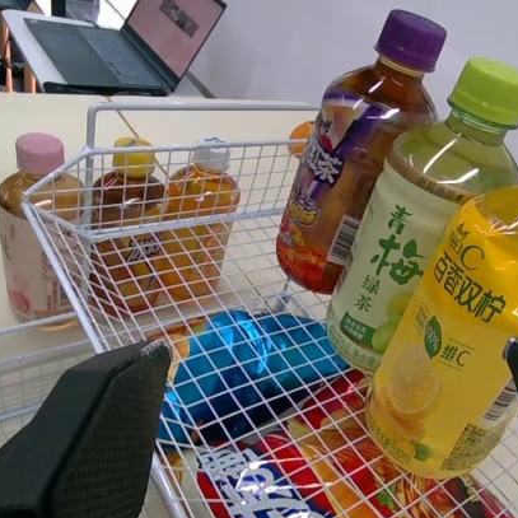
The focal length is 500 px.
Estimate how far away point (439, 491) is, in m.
0.288
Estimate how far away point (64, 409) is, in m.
0.068
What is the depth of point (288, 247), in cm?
29.7
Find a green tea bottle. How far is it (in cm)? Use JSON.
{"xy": [442, 164], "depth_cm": 20.4}
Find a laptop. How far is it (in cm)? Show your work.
Location: (139, 57)
Edge pixels: (42, 47), (200, 47)
Size in pixels = 200 - 42 = 158 px
True size ≈ 32.9 cm
Depth = focal length × true size / size in pixels = 500 × 32.9 / 158 = 104.1 cm
